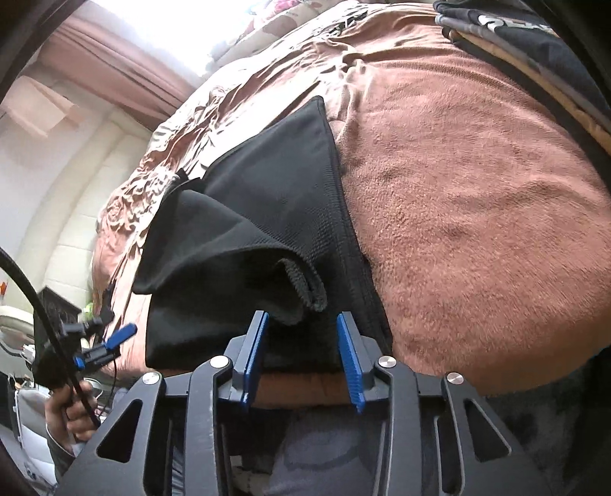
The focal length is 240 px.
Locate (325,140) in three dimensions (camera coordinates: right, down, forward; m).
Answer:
(0.022, -0.112, 0.210)

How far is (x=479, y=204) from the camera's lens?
0.121m

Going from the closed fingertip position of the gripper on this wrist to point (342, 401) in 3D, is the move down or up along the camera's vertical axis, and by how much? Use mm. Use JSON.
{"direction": "down", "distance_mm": 61}

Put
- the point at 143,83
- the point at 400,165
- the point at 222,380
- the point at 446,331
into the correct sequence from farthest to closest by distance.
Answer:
the point at 143,83, the point at 400,165, the point at 446,331, the point at 222,380

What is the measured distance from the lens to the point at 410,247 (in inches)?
5.52

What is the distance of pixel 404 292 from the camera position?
13.1cm

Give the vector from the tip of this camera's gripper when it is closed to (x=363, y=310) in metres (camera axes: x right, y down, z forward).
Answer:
(0.033, -0.007, 0.001)

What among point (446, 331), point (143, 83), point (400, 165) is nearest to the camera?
point (446, 331)

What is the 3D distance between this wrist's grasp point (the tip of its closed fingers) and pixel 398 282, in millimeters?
61

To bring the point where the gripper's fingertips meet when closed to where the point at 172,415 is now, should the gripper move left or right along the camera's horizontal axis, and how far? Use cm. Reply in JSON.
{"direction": "left", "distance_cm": 4.4}

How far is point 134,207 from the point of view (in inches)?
30.17

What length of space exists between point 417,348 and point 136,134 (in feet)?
7.488

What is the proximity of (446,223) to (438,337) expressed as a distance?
0.071 m

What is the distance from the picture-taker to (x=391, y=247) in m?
0.148

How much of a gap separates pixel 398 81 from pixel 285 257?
0.255 metres

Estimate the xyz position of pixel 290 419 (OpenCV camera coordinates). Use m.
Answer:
(-0.010, 0.130, 0.160)

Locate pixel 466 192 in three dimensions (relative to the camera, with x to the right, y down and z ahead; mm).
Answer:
(110, -44, 129)

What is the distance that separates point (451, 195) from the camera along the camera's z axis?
135 millimetres

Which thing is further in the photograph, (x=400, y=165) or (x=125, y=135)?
(x=125, y=135)

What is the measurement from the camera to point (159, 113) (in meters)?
1.352

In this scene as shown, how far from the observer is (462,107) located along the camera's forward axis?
0.493 feet

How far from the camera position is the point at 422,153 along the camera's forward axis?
162 millimetres

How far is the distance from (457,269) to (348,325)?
73mm

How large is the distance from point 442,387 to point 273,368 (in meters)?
0.117

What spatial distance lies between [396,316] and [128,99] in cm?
217.5

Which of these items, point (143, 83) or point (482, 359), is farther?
point (143, 83)

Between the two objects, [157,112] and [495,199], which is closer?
[495,199]
